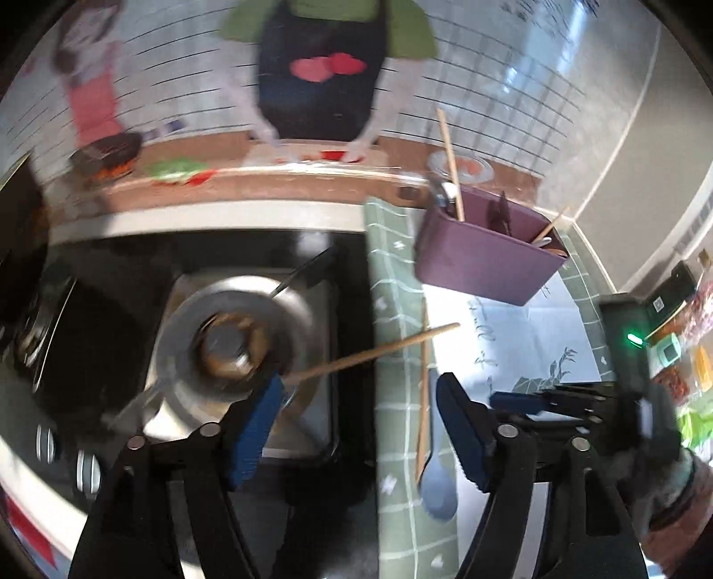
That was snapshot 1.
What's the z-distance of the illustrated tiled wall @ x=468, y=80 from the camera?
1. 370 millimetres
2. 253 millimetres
2. 253 millimetres
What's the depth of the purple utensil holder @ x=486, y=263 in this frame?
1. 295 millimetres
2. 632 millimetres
1. 295 millimetres
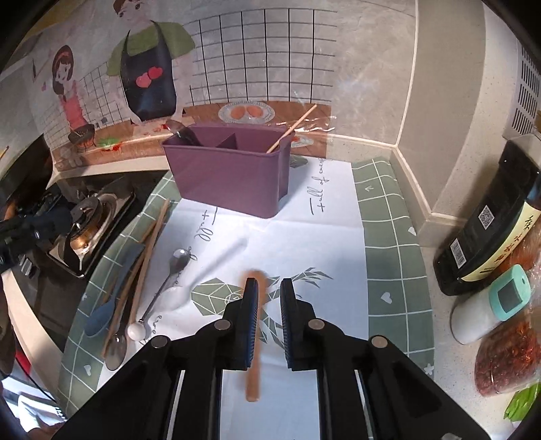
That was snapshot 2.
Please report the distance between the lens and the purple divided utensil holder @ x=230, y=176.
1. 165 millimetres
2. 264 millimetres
2. 264 millimetres
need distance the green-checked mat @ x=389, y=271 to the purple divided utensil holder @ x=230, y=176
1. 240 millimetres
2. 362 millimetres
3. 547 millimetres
1. 240 millimetres
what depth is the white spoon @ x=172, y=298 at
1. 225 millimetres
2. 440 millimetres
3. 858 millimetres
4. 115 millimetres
1. 225 millimetres
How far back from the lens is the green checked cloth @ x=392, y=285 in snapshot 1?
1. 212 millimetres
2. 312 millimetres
2. 312 millimetres
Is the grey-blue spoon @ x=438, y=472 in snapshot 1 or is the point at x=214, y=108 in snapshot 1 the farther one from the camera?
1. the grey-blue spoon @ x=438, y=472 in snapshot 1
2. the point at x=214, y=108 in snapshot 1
2. the point at x=214, y=108 in snapshot 1
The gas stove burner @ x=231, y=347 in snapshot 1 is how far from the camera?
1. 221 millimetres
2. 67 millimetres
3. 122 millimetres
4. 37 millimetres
1. 221 millimetres
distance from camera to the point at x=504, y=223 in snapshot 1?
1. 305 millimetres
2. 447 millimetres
1. 305 millimetres
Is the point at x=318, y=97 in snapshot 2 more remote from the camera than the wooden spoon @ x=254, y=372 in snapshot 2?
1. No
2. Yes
2. Yes
